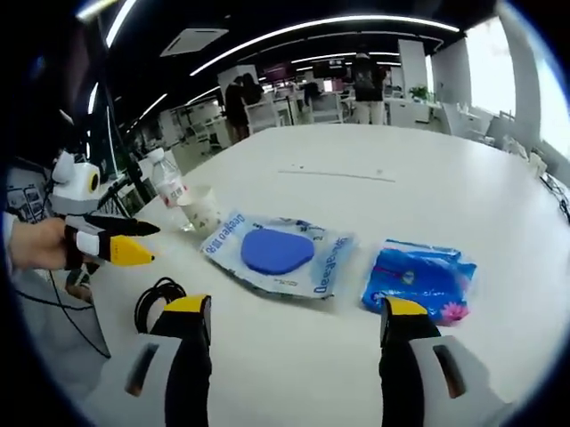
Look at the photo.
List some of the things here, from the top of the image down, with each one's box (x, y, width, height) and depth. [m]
- green potted plant: [409, 85, 19, 16], 2.098 m
- white office chair: [309, 93, 35, 31], 2.346 m
- white office chair: [386, 100, 30, 28], 2.174 m
- white office chair: [246, 101, 35, 33], 2.609 m
- white office chair: [191, 122, 19, 32], 4.130 m
- clear plastic bottle: [148, 148, 45, 83], 0.288 m
- paper cup: [178, 186, 44, 52], 0.277 m
- white blue plastic packet: [200, 211, 154, 88], 0.203 m
- blue oval object: [241, 229, 73, 46], 0.255 m
- white blue plastic packet: [362, 239, 114, 87], 0.158 m
- black cable coil: [134, 277, 52, 57], 0.224 m

